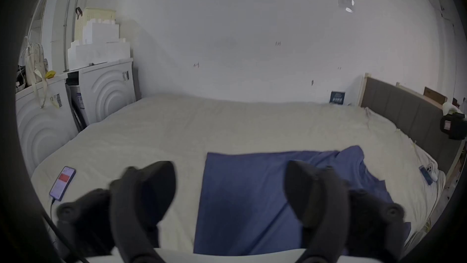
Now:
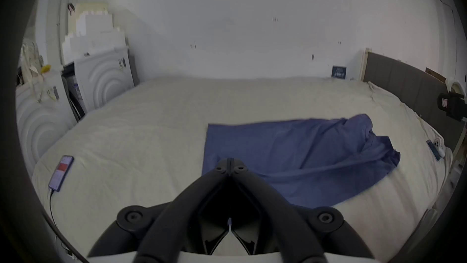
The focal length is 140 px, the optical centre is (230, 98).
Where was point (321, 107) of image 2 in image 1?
[316, 138]
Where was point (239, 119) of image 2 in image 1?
[237, 148]
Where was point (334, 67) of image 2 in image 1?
[332, 92]
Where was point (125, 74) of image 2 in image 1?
[127, 88]
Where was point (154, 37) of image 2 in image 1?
[158, 53]
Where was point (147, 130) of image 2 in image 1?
[148, 152]
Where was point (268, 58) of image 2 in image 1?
[268, 82]
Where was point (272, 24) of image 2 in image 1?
[275, 49]
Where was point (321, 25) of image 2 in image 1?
[322, 52]
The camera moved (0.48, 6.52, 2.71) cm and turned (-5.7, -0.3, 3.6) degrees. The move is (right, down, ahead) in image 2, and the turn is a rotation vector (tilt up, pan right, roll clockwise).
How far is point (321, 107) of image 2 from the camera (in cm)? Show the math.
Same point in image 1: (316, 138)
Lens distortion: too large to triangulate
Depth ~ 57.7 cm
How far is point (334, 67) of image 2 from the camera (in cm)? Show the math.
Same point in image 1: (332, 92)
Lens distortion: too large to triangulate
Depth ~ 102.2 cm
